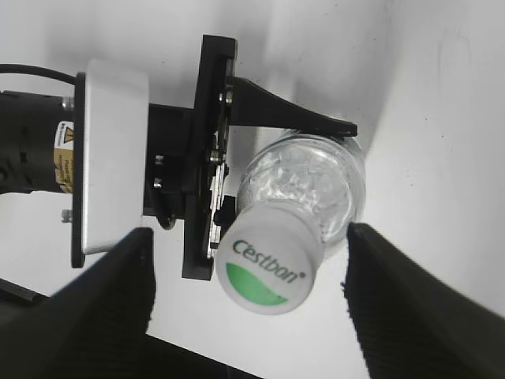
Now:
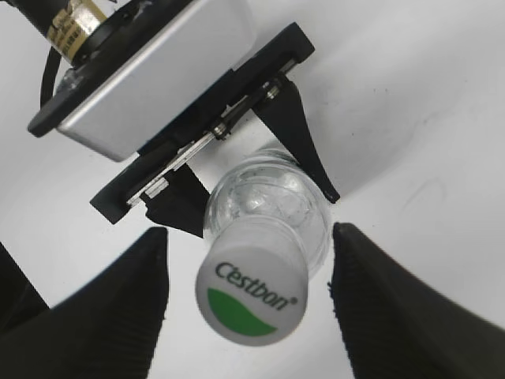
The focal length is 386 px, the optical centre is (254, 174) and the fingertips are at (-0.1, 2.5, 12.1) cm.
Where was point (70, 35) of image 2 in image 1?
[64, 166]
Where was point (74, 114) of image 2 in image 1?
[83, 232]
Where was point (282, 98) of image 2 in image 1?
[237, 95]
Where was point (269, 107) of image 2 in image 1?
[233, 111]
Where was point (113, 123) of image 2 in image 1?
[111, 218]
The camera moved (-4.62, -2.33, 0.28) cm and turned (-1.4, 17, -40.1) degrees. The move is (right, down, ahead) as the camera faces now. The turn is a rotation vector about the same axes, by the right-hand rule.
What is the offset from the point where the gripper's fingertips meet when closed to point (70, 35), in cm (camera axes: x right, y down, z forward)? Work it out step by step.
Match in image 1: (64, 166)
Lens distortion: small
Corrected for the turn = (64, 166) rotated by (1.4, -17, 40.1) degrees = (-29, -36)
Shift in x = -29 - 70 = -99 px
Pixels from centre = -29 - 254 = -283 px
Depth = (focal length * move right - pixels from centre * move ahead) / shift = (386 * (-4.62) - (-283) * 0.28) / (-99) = (-1783.32 - (-79.24)) / (-99) = -1704.08 / (-99) = 17.2 cm
Right of the camera = (x - centre x) * depth / focal length = (70 - 254) * 17.2 / 386 = -8.2 cm
Down from the camera = (y - centre y) * depth / focal length = (35 - 174) * 17.2 / 386 = -6.2 cm
From the fingertips = (right, down, depth) - fingertips = (-8.2, -6.2, 17.2) - (-0.1, 2.5, 12.1) = (-8.1, -8.7, 5.1) cm
Would the fingertips close on that exact spot? no
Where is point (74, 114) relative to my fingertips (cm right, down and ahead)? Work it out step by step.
Match in image 1: (83, 232)
Lens distortion: small
Corrected for the turn = (83, 232) rotated by (1.4, -17, 40.1) degrees = (-64, 40)
Shift in x = -64 - 74 = -138 px
Pixels from centre = -64 - 254 = -318 px
Depth = (focal length * move right - pixels from centre * move ahead) / shift = (386 * (-4.62) - (-318) * 0.28) / (-138) = (-1783.32 - (-89.04)) / (-138) = -1694.28 / (-138) = 12.3 cm
Right of the camera = (x - centre x) * depth / focal length = (74 - 254) * 12.3 / 386 = -5.7 cm
Down from the camera = (y - centre y) * depth / focal length = (114 - 174) * 12.3 / 386 = -1.9 cm
From the fingertips = (right, down, depth) - fingertips = (-5.7, -1.9, 12.3) - (-0.1, 2.5, 12.1) = (-5.6, -4.4, 0.2) cm
Would the fingertips close on that exact spot? no
